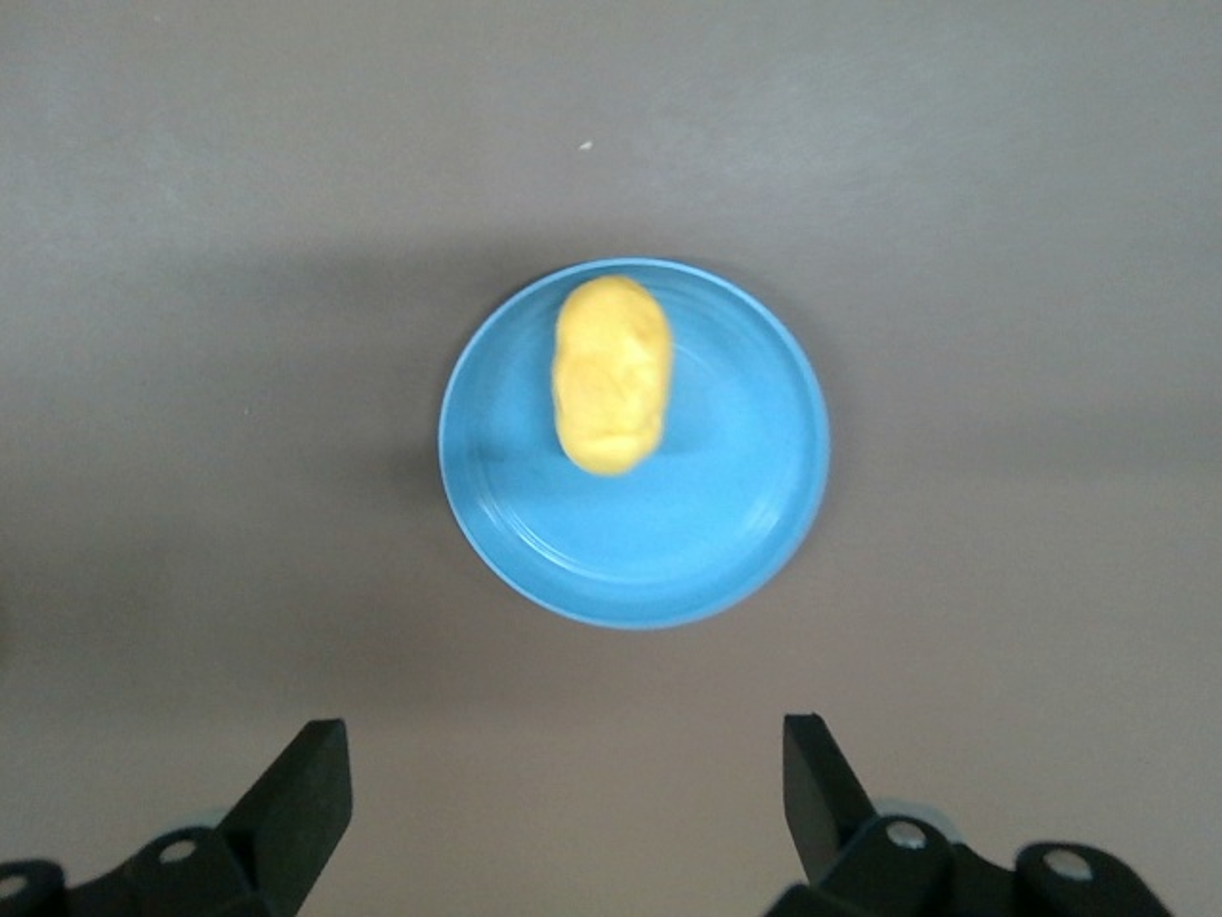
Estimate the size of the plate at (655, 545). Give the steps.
True span ≈ 20.2 cm
Edge pixels: (440, 443), (829, 443)
Span in pixels = 829 - 440 = 389 px
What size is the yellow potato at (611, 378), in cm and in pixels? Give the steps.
True span ≈ 9.3 cm
Edge pixels: (611, 276), (611, 474)
Span in pixels = 474 - 276 = 198 px
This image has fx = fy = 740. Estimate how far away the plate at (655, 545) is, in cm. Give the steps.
Distance from the camera = focal length * true span / span in pixels = 740 * 20.2 / 389 = 38.4 cm
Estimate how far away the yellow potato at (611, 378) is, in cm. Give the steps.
Distance from the camera = focal length * true span / span in pixels = 740 * 9.3 / 198 = 34.8 cm
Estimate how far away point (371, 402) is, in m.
0.402
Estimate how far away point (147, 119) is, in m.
0.362
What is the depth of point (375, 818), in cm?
48.8
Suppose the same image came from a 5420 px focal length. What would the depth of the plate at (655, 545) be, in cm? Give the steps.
Distance from the camera = focal length * true span / span in pixels = 5420 * 20.2 / 389 = 281.4 cm
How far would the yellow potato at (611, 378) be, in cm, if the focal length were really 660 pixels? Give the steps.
Distance from the camera = focal length * true span / span in pixels = 660 * 9.3 / 198 = 31.0 cm
